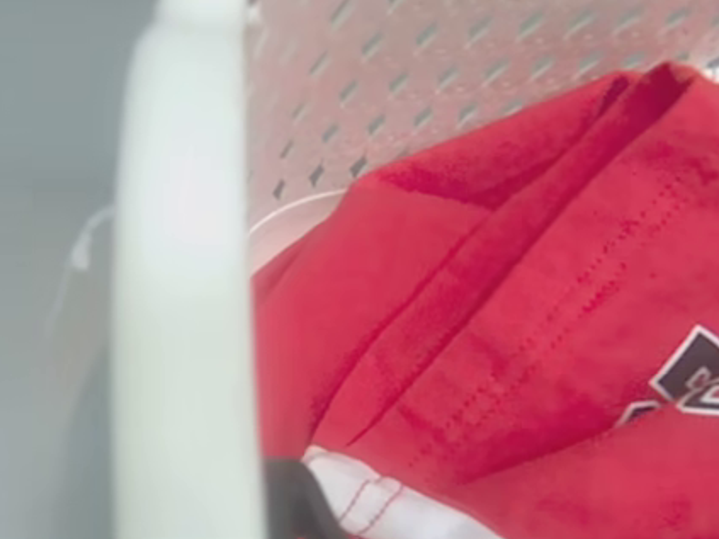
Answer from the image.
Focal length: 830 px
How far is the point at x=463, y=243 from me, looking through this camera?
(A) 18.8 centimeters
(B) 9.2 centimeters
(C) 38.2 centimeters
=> A
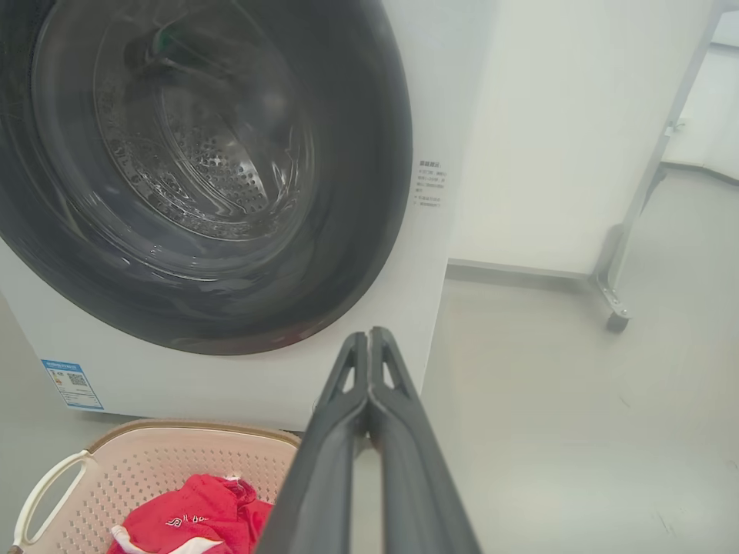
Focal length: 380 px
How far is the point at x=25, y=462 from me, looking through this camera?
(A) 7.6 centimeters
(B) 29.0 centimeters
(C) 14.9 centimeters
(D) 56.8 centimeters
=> D
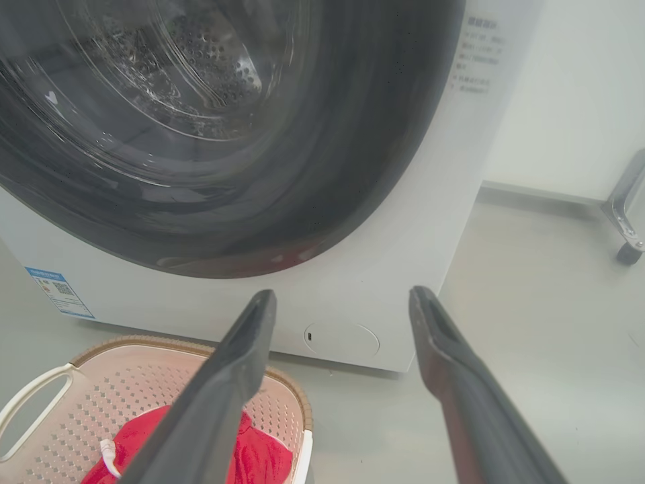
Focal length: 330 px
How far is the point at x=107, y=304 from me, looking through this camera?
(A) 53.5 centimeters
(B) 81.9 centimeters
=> A
